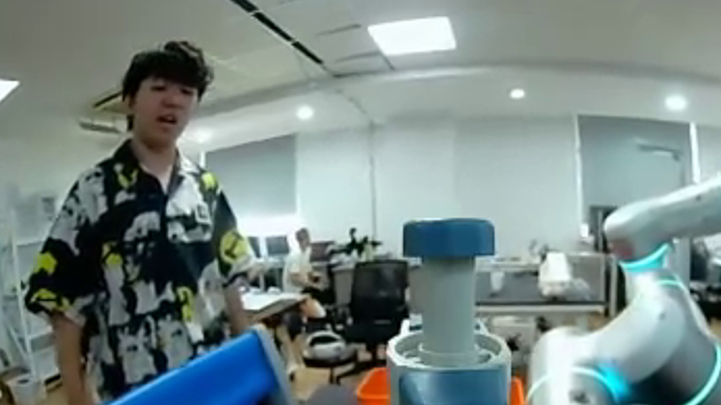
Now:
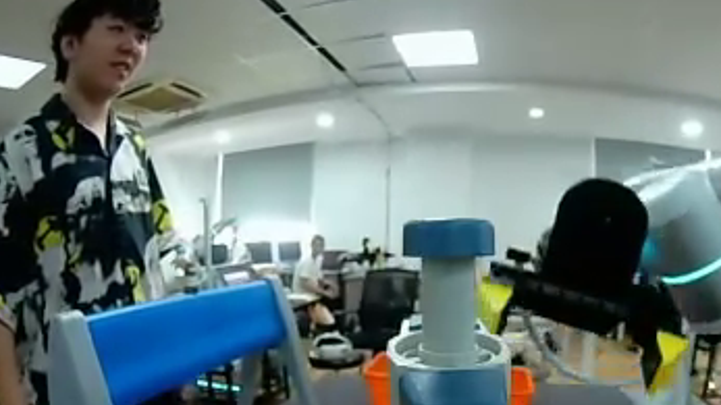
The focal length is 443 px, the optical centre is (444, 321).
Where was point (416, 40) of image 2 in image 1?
[392, 29]
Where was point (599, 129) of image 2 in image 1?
[581, 107]
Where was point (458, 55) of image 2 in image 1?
[435, 41]
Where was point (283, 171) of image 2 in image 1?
[266, 165]
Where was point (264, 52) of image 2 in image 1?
[239, 51]
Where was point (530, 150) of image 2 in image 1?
[513, 130]
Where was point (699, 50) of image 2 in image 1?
[680, 27]
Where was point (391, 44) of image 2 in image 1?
[367, 34]
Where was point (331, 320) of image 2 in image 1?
[323, 314]
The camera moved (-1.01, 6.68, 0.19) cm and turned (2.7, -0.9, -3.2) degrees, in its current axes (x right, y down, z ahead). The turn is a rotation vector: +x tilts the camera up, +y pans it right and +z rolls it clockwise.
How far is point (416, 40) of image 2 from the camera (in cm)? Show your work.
Same point in image 1: (392, 29)
Lens distortion: too large to triangulate
Depth ≈ 276.8 cm
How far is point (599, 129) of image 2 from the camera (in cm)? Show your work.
Same point in image 1: (581, 107)
Lens distortion: too large to triangulate
Depth ≈ 478.1 cm
